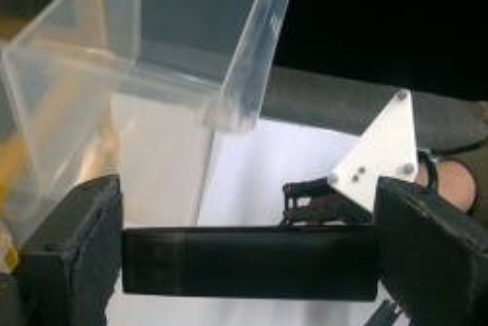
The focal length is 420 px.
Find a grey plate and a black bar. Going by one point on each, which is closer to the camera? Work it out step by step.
Grey plate: pixel (380, 154), depth ≈ 28.8 cm
Black bar: pixel (250, 262), depth ≈ 8.2 cm
Depths: 8.2 < 28.8
Answer: black bar
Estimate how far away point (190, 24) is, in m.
0.235
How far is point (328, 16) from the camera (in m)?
1.374
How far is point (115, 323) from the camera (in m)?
0.373
